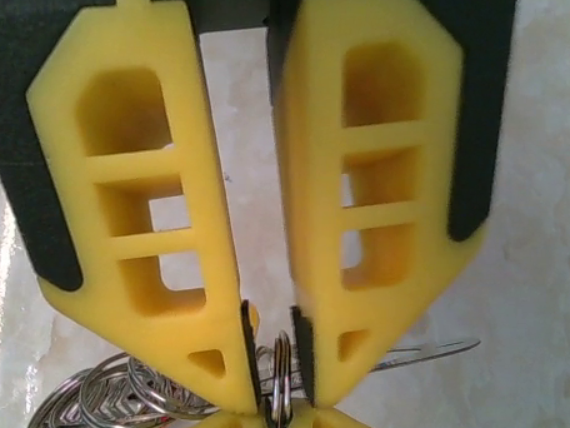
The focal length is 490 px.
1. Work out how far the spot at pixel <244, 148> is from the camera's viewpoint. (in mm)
Close to 298 millimetres.
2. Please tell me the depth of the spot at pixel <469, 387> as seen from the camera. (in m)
Its depth is about 0.275 metres.
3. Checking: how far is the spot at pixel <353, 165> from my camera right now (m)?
It's roughly 0.081 metres from the lens.
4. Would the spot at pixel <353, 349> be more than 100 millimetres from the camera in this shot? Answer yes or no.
no
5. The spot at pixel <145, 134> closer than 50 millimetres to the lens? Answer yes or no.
no
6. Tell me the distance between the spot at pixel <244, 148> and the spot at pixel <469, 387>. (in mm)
Roughly 190 millimetres.
